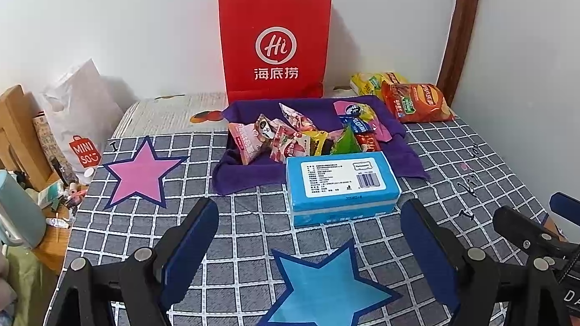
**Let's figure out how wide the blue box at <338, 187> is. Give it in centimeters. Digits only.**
9.8

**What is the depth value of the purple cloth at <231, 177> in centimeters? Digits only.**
38.4

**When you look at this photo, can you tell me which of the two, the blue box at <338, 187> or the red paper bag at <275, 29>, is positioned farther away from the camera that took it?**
red paper bag

